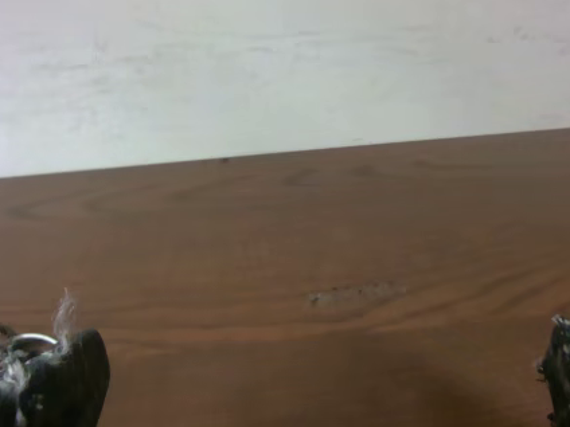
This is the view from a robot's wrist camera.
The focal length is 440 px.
1. 100 cm: is the spot at (221, 30) farther than that from the camera? True or false?
False.
2. So which is further, the spot at (209, 290) or the spot at (280, 8)?
spot at (280, 8)
3. i need the depth for the spot at (214, 156)
(in centimetres) A rough figure will do. Leave out the unit.
60
4. I'd like the distance from the camera to the spot at (39, 108). (in centimetres) A rough figure will do. Leave out the unit.
57
